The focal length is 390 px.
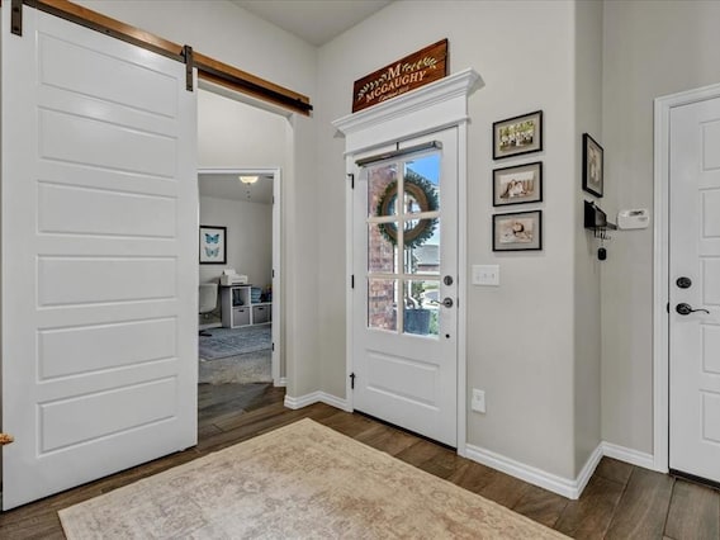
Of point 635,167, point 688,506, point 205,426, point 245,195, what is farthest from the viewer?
point 245,195

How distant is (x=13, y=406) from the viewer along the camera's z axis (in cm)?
191

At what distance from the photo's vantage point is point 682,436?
83.5 inches

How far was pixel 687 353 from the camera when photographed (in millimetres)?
2110

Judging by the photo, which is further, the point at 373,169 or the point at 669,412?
the point at 373,169

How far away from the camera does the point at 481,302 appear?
2.30 meters

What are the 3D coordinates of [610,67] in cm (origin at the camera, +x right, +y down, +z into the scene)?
(151, -122, 232)

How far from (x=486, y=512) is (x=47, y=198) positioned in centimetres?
267

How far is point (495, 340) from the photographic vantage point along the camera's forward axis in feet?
7.36

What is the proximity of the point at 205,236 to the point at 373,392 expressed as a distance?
5.60 meters

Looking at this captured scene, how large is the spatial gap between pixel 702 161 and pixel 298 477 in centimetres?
278

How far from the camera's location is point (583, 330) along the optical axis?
2093 millimetres

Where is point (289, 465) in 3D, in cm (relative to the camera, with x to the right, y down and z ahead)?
(-41, 113, 224)

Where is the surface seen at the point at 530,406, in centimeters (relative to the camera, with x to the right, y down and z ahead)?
(94, 75, 211)

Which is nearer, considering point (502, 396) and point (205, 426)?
point (502, 396)

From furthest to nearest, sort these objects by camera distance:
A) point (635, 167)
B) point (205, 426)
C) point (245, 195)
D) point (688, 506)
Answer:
point (245, 195), point (205, 426), point (635, 167), point (688, 506)

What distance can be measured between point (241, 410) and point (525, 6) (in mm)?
3368

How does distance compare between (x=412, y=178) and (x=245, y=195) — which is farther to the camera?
(x=245, y=195)

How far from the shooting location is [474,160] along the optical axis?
2.32m

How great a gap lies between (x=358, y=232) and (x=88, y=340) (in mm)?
1851

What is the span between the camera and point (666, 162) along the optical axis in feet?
7.05

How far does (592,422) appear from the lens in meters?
2.23

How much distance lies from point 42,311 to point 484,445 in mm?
2519
